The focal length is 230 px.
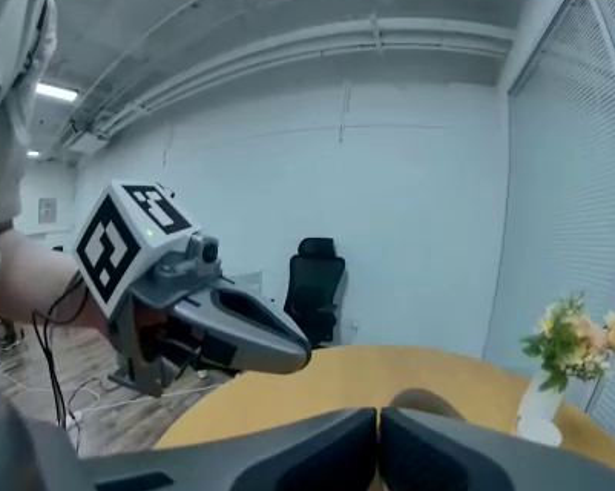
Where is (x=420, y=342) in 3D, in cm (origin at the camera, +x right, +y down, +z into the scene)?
(95.5, 83.3, 169.9)

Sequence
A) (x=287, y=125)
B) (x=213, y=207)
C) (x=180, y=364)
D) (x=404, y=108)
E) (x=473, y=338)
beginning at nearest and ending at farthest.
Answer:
(x=180, y=364)
(x=473, y=338)
(x=404, y=108)
(x=287, y=125)
(x=213, y=207)

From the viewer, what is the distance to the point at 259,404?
1.568ft

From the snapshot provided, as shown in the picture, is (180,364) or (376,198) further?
(376,198)

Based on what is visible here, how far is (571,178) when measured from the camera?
57.0 centimetres

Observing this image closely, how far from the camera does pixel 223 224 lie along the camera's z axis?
265.3cm

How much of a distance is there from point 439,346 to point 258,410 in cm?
176.1

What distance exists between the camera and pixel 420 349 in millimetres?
711

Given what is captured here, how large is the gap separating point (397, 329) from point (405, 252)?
68.3cm

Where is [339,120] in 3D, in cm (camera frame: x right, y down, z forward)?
(24.9, -118.4, 212.8)

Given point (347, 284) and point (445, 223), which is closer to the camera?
point (445, 223)

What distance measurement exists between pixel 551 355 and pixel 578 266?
0.675 m

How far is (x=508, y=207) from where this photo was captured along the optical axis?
1.235 m

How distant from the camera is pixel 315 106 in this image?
7.393 ft

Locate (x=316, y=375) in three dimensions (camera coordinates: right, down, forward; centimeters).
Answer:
(1.1, 36.3, 59.7)

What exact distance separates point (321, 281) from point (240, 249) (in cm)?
103.4

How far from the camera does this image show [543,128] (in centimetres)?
79.3

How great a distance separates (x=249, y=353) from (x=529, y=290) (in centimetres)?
134.8

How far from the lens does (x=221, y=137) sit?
2755 mm

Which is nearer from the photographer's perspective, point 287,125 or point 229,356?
point 229,356

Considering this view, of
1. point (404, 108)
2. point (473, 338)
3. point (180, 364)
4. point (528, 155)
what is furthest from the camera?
point (404, 108)

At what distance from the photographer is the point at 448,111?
1.688m

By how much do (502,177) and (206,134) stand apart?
3.183 meters
